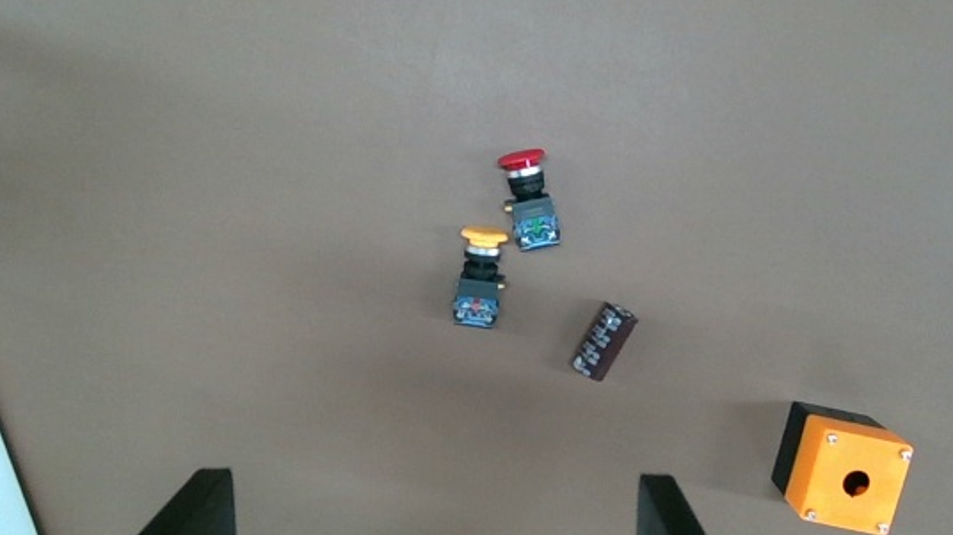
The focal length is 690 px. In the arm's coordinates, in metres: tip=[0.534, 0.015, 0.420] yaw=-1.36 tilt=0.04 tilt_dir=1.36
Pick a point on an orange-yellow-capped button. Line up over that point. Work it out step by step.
Orange-yellow-capped button: at (480, 278)
Going straight down, the gripper lands at: (486, 263)
Offset right in the picture ≈ -0.005 m
Offset up in the picture ≈ -0.012 m
Picture right, in the arm's axes = (cos(yaw), sin(yaw)) = (cos(-1.36), sin(-1.36)) = (0.209, -0.978)
Picture up, in the arm's axes = (-sin(yaw), cos(yaw)) = (0.978, 0.209)
Move = offset right × picture right + offset up × picture up = -0.005 × (0.209, -0.978) + (-0.012) × (0.978, 0.209) = (-0.013, 0.002) m
New position = tip + move = (0.534, 0.015) + (-0.013, 0.002) = (0.521, 0.017) m
Length of the move = √((-0.013)² + 0.002²) = 0.013 m
Already lined up (within 0.02 m)? 0.013 < 0.02, so yes
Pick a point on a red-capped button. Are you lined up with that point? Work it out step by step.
Red-capped button: at (528, 192)
Going straight down, the gripper lands at: (486, 263)
Offset right in the picture ≈ 0.036 m
Offset up in the picture ≈ 0.057 m
Picture right, in the arm's axes = (cos(yaw), sin(yaw)) = (cos(-1.36), sin(-1.36)) = (0.209, -0.978)
Picture up, in the arm's axes = (-sin(yaw), cos(yaw)) = (0.978, 0.209)
Move = offset right × picture right + offset up × picture up = 0.036 × (0.209, -0.978) + 0.057 × (0.978, 0.209) = (0.063, -0.023) m
New position = tip + move = (0.534, 0.015) + (0.063, -0.023) = (0.597, -0.008) m
Length of the move = √(0.063² + (-0.023)²) = 0.067 m
Lined up (within 0.02 m)? 0.067 ≥ 0.02, so no
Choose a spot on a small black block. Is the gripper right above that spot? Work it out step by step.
Small black block: at (603, 338)
Going straight down, the gripper lands at: (486, 263)
Offset right in the picture ≈ 0.096 m
Offset up in the picture ≈ -0.063 m
Picture right, in the arm's axes = (cos(yaw), sin(yaw)) = (cos(-1.36), sin(-1.36)) = (0.209, -0.978)
Picture up, in the arm's axes = (-sin(yaw), cos(yaw)) = (0.978, 0.209)
Move = offset right × picture right + offset up × picture up = 0.096 × (0.209, -0.978) + (-0.063) × (0.978, 0.209) = (-0.042, -0.107) m
New position = tip + move = (0.534, 0.015) + (-0.042, -0.107) = (0.492, -0.092) m
Length of the move = √((-0.042)² + (-0.107)²) = 0.115 m
Lined up (within 0.02 m)? 0.115 ≥ 0.02, so no
